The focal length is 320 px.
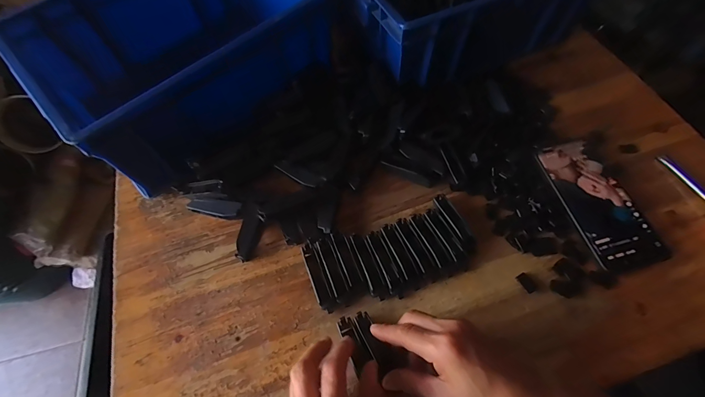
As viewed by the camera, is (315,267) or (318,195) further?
(318,195)

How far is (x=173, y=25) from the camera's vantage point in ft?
1.741

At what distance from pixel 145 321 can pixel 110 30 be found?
427 mm

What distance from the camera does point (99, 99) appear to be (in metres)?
0.492

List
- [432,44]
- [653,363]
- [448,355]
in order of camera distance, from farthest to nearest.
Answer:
1. [432,44]
2. [653,363]
3. [448,355]

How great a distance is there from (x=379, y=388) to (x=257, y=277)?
0.173 meters

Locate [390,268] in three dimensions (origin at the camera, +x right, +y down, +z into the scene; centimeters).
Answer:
(4.1, 7.4, 34.4)

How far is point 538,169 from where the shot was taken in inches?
15.56

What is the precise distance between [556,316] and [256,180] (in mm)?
362

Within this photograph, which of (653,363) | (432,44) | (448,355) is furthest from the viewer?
(432,44)

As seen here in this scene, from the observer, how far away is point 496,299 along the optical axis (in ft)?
1.115

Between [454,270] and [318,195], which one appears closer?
[454,270]

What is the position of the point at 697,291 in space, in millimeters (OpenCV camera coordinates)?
(361, 98, 338)

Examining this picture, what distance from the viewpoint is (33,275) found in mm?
995

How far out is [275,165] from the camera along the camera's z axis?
41.0cm

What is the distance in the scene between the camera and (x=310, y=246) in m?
0.363

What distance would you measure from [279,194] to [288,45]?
182 millimetres

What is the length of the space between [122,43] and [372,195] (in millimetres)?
452

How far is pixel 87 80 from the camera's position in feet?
1.558

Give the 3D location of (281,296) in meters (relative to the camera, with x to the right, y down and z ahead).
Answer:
(-0.077, 0.106, 0.349)

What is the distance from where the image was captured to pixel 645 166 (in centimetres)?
41.3

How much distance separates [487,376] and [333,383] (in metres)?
0.114
